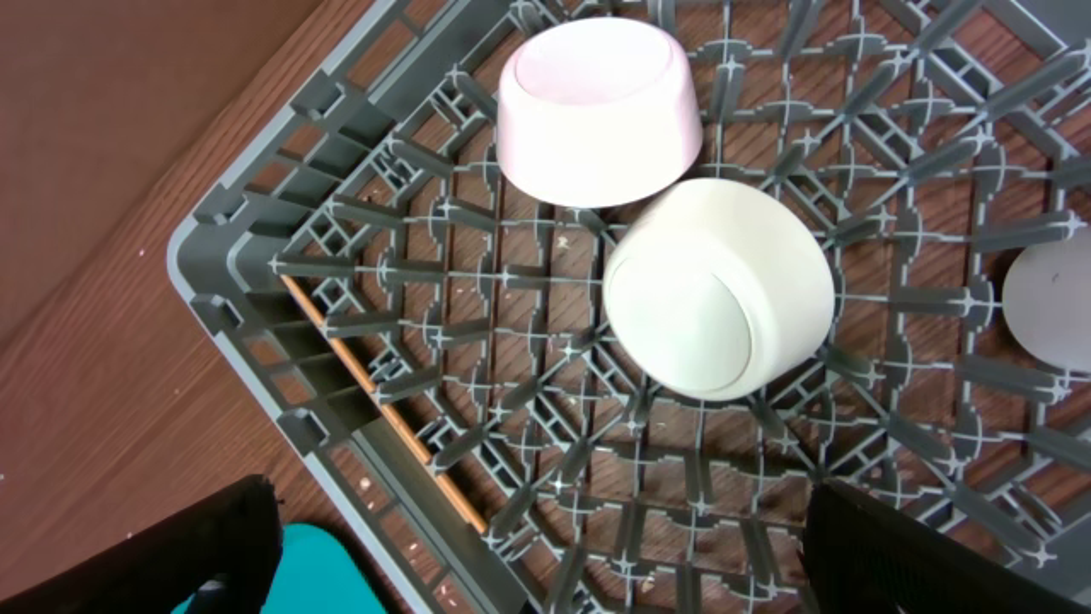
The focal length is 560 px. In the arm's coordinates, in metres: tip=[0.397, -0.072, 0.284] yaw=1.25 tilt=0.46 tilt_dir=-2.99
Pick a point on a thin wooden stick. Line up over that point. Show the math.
Thin wooden stick: at (452, 493)
Spot straight below the gripper: (627, 359)
Error right in the picture ≈ -0.123 m
Error up in the picture ≈ -0.104 m
Picture right, in the arm's axes = (cos(yaw), sin(yaw)) = (cos(1.25), sin(1.25)) = (0.315, 0.949)
Picture up, in the arm's axes = (-sin(yaw), cos(yaw)) = (-0.949, 0.315)
Move = error right × picture right + error up × picture up = -0.123 × (0.315, 0.949) + (-0.104) × (-0.949, 0.315) = (0.060, -0.149) m
Target = tip + move = (0.397, -0.072) + (0.060, -0.149) = (0.457, -0.221) m
Length of the move = √(0.060² + (-0.149)²) = 0.161 m
Lined up to begin with (within 0.02 m)? 0.161 ≥ 0.02, so no
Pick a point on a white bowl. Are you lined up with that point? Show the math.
White bowl: at (718, 280)
Spot straight below the gripper: (627, 359)
Error right in the picture ≈ 0.043 m
Error up in the picture ≈ 0.043 m
Picture right, in the arm's axes = (cos(yaw), sin(yaw)) = (cos(1.25), sin(1.25)) = (0.315, 0.949)
Picture up, in the arm's axes = (-sin(yaw), cos(yaw)) = (-0.949, 0.315)
Move = error right × picture right + error up × picture up = 0.043 × (0.315, 0.949) + 0.043 × (-0.949, 0.315) = (-0.027, 0.054) m
Target = tip + move = (0.397, -0.072) + (-0.027, 0.054) = (0.370, -0.018) m
Length of the move = √((-0.027)² + 0.054²) = 0.060 m
Lined up (within 0.02 m)? 0.060 ≥ 0.02, so no
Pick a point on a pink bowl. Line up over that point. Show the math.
Pink bowl: at (600, 116)
Spot straight below the gripper: (627, 359)
Error right in the picture ≈ -0.011 m
Error up in the picture ≈ 0.121 m
Picture right, in the arm's axes = (cos(yaw), sin(yaw)) = (cos(1.25), sin(1.25)) = (0.315, 0.949)
Picture up, in the arm's axes = (-sin(yaw), cos(yaw)) = (-0.949, 0.315)
Move = error right × picture right + error up × picture up = -0.011 × (0.315, 0.949) + 0.121 × (-0.949, 0.315) = (-0.118, 0.028) m
Target = tip + move = (0.397, -0.072) + (-0.118, 0.028) = (0.279, -0.044) m
Length of the move = √((-0.118)² + 0.028²) = 0.121 m
Lined up to begin with (within 0.02 m)? 0.121 ≥ 0.02, so no
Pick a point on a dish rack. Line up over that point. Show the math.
Dish rack: at (558, 488)
Spot straight below the gripper: (627, 359)
Error right in the picture ≈ -0.051 m
Error up in the picture ≈ -0.100 m
Picture right, in the arm's axes = (cos(yaw), sin(yaw)) = (cos(1.25), sin(1.25)) = (0.315, 0.949)
Picture up, in the arm's axes = (-sin(yaw), cos(yaw)) = (-0.949, 0.315)
Move = error right × picture right + error up × picture up = -0.051 × (0.315, 0.949) + (-0.100) × (-0.949, 0.315) = (0.079, -0.080) m
Target = tip + move = (0.397, -0.072) + (0.079, -0.080) = (0.476, -0.152) m
Length of the move = √(0.079² + (-0.080)²) = 0.112 m
Lined up to begin with (within 0.02 m)? 0.112 ≥ 0.02, so no
